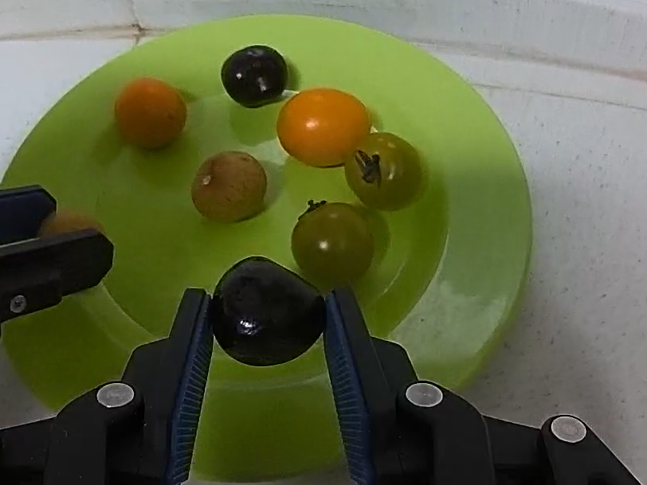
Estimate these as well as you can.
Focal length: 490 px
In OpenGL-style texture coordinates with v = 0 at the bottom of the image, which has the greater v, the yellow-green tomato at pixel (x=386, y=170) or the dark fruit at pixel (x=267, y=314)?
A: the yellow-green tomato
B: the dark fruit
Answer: A: the yellow-green tomato
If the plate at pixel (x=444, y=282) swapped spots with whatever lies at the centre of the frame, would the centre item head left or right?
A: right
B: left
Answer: A: right
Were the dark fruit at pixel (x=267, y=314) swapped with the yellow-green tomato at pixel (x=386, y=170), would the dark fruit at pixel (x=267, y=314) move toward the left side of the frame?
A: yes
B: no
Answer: B: no
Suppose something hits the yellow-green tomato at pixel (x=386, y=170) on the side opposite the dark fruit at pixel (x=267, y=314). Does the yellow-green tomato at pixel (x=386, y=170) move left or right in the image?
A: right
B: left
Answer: B: left
